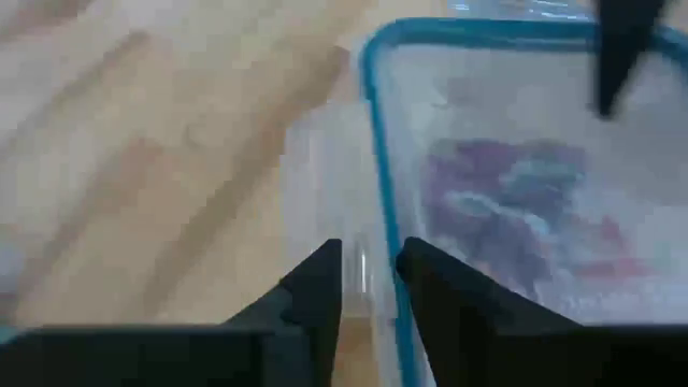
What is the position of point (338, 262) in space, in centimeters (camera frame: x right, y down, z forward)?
(-0.2, 1.6, 8.8)

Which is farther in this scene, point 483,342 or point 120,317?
point 120,317

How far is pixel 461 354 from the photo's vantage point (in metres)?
0.07

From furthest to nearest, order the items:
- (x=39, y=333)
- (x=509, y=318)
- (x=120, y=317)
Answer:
(x=120, y=317), (x=509, y=318), (x=39, y=333)

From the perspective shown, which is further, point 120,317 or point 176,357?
point 120,317

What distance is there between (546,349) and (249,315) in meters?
0.05

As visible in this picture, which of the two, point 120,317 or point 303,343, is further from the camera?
point 120,317

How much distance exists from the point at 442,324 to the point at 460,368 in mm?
10

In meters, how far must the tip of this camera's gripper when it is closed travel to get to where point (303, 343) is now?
0.06

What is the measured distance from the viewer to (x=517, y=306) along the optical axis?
0.06 metres

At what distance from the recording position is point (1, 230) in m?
0.19

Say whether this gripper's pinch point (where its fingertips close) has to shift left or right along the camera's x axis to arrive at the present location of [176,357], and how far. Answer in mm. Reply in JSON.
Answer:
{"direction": "left", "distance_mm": 27}

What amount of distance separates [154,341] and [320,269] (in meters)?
0.05

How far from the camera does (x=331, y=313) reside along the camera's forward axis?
3.01 inches

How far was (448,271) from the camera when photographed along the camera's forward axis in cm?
8.1

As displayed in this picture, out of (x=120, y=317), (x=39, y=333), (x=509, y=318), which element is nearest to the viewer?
(x=39, y=333)

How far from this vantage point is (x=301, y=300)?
0.216ft

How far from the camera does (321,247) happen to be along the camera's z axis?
3.83 inches

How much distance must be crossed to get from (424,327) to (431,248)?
21 mm

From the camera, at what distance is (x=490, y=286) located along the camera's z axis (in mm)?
73

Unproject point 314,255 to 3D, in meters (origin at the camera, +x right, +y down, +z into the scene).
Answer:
(-0.009, 0.015, 0.091)

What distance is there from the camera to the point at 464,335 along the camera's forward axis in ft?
0.22

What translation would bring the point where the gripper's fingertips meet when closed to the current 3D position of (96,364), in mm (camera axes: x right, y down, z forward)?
(-35, -2, -75)

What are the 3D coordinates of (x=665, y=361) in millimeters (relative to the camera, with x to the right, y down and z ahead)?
(33, 17, 36)

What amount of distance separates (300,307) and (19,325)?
187 millimetres

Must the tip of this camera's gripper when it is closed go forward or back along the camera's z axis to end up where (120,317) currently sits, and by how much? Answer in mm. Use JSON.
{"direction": "forward", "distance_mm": 67}

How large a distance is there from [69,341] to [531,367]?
0.06 meters
